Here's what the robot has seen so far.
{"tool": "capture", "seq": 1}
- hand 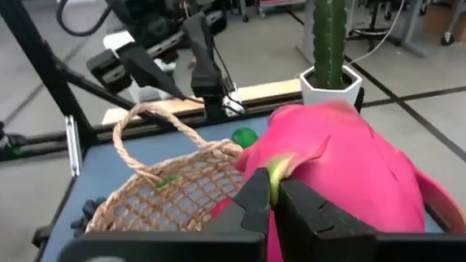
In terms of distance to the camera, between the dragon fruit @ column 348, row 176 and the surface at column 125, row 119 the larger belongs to the surface at column 125, row 119.
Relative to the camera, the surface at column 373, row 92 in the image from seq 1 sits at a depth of 7.4 ft.
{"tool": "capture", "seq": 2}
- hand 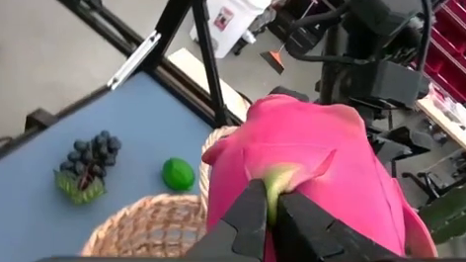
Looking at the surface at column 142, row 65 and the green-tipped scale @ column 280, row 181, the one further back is the surface at column 142, row 65.
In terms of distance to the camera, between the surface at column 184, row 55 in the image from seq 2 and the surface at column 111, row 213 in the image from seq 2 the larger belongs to the surface at column 184, row 55 in the image from seq 2.
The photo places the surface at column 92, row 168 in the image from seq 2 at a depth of 1.6 ft.
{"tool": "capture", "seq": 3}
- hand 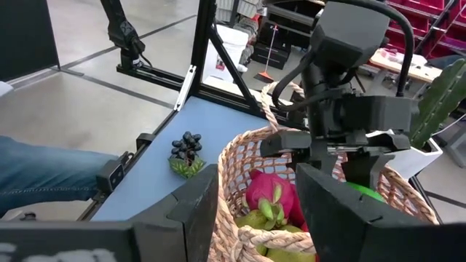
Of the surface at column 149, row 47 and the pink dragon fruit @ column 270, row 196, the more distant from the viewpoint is the surface at column 149, row 47.
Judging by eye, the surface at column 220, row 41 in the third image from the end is 11.6 ft from the camera.
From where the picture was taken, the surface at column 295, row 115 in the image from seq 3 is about 2.5 ft away.
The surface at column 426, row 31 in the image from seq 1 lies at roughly 9.9 ft from the camera.
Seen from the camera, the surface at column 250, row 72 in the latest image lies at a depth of 10.2 ft.
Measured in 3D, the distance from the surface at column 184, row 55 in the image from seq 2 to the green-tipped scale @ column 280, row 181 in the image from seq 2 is 2.6 ft.
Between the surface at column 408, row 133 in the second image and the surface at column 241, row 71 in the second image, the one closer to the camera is the surface at column 408, row 133 in the second image.
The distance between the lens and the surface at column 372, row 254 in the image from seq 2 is 0.2 ft.
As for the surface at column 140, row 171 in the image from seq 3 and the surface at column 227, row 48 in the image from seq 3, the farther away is the surface at column 227, row 48 in the image from seq 3.
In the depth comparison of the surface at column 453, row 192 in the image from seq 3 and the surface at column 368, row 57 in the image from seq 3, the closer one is the surface at column 368, row 57 in the image from seq 3.
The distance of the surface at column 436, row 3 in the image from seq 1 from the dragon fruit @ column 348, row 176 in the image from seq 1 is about 12.3 ft.
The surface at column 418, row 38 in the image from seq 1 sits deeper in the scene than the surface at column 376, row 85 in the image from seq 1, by 2.1 ft.
